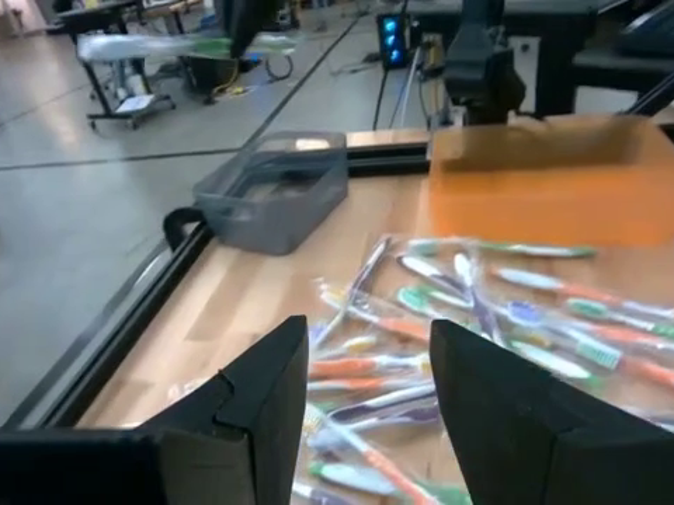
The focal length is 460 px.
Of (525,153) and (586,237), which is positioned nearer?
(586,237)

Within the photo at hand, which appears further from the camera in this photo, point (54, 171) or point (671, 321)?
point (54, 171)

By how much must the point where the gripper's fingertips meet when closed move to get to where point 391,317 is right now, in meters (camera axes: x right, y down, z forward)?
(0.043, 0.041, 0.320)

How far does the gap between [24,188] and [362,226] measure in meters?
3.595

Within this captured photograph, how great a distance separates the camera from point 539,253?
0.471m

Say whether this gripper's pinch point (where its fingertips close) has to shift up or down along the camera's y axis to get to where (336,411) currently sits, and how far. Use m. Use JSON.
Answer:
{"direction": "down", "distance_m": 0.102}

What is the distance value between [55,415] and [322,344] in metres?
0.240

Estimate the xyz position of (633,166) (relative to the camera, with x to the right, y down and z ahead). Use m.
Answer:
(0.372, -0.108, 0.573)

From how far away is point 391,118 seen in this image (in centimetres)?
322.5

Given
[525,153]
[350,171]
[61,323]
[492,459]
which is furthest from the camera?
[61,323]

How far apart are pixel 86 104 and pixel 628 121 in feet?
17.833

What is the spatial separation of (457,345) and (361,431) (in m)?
0.269

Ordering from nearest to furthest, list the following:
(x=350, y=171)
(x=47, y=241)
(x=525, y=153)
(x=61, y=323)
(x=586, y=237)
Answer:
1. (x=586, y=237)
2. (x=525, y=153)
3. (x=350, y=171)
4. (x=61, y=323)
5. (x=47, y=241)

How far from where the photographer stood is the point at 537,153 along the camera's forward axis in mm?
609

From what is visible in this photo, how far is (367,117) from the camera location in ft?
10.946

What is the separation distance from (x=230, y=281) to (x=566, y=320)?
349 mm

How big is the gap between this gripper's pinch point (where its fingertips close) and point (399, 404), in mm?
258

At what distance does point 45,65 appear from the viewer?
557.0 cm

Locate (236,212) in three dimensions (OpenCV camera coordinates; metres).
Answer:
(-0.121, -0.048, 0.544)

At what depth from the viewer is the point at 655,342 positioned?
359mm

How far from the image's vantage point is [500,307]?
0.394 metres

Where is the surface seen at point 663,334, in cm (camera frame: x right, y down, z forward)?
(26.1, 6.6, 36.5)

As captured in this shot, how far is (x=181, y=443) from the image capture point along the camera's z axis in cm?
3.8

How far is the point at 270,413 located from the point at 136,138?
4.225m

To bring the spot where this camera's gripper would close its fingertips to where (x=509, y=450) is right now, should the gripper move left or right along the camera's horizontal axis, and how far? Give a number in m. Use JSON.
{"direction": "right", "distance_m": 0.019}

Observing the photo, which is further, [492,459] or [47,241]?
[47,241]

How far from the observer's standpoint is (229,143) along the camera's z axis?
3.390m
